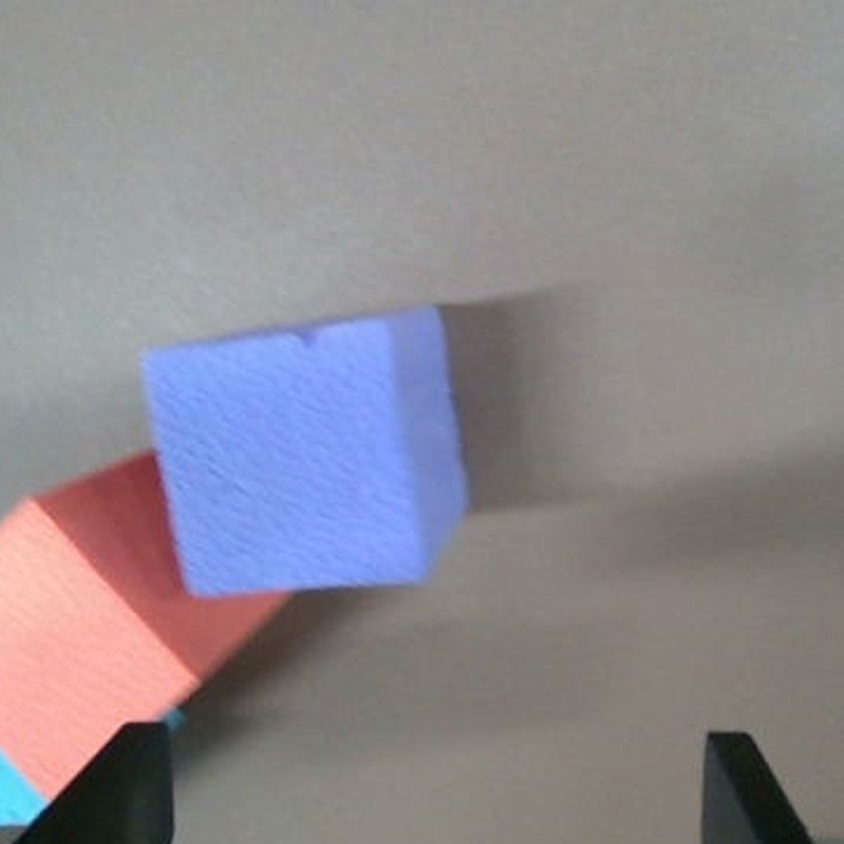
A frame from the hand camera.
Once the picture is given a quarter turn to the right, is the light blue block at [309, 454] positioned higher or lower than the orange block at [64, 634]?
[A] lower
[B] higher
A

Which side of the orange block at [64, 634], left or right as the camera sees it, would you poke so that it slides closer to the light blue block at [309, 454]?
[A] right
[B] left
B

